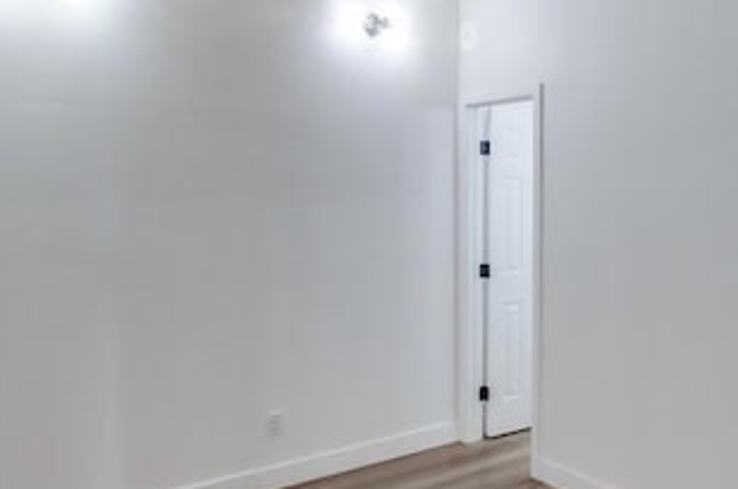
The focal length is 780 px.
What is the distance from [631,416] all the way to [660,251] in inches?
29.4

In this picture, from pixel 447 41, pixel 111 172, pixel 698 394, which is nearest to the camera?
pixel 698 394

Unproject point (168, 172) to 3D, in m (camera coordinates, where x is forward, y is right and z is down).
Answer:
(3.65, -0.87, -0.32)

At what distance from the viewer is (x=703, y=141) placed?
289 cm

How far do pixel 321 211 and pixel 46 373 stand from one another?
139 cm

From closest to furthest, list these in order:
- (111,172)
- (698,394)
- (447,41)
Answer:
(698,394), (111,172), (447,41)

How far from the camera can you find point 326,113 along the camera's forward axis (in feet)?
13.0

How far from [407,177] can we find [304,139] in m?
0.61

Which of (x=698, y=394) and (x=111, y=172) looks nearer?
(x=698, y=394)

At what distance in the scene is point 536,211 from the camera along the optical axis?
3.81 meters

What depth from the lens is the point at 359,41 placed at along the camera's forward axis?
13.2 feet

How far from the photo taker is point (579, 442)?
3636 mm

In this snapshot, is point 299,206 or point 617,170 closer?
point 617,170

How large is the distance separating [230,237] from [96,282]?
1.96 feet

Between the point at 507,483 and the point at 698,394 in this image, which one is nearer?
the point at 698,394

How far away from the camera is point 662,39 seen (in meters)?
3.03

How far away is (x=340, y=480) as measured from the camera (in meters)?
4.07

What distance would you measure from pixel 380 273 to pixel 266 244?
65 cm

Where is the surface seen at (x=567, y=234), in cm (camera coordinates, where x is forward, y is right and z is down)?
(364, 95, -5)

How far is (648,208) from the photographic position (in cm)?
316

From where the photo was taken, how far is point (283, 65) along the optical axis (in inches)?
152

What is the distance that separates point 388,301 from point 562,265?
100cm

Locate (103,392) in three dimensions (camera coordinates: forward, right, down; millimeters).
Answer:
(3605, -1121, 634)
